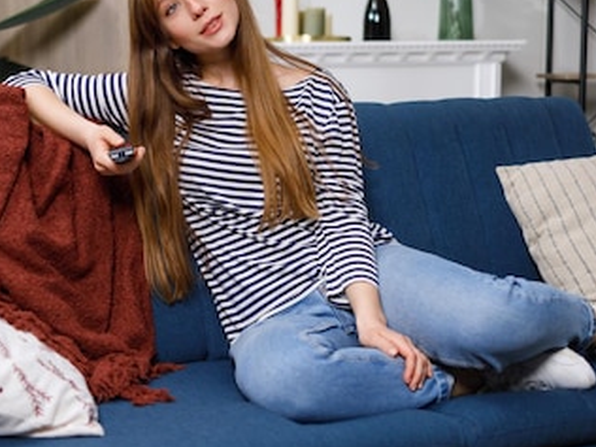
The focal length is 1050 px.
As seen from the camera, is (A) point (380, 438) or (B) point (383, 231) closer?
(A) point (380, 438)

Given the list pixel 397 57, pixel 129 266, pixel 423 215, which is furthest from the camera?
pixel 397 57

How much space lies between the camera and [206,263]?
180 centimetres

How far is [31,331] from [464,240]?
0.94 m

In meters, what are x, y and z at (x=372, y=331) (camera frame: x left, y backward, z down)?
(-0.11, -1.61, 0.16)

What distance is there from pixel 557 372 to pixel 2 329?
823mm

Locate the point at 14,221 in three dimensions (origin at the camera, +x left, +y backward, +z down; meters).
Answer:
(0.44, -1.59, 0.00)

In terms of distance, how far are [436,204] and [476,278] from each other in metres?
0.51

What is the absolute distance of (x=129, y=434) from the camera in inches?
54.3

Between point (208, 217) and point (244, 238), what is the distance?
0.23ft

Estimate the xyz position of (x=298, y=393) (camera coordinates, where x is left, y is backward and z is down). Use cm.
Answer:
(0, -146, 24)

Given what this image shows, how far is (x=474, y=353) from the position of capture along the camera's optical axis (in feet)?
5.14

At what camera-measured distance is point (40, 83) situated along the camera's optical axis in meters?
1.77

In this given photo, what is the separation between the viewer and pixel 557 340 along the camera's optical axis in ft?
5.23

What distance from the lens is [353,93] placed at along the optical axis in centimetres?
364

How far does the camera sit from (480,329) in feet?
5.04

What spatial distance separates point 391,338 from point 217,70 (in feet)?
1.97

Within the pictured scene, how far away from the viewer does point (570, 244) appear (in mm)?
2078

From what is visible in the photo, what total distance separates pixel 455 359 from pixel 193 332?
0.47m

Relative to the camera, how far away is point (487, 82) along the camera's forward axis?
3.72 m

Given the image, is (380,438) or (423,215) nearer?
(380,438)

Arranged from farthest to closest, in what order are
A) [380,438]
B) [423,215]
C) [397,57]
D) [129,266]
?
[397,57] → [423,215] → [129,266] → [380,438]

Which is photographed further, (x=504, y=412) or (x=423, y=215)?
(x=423, y=215)
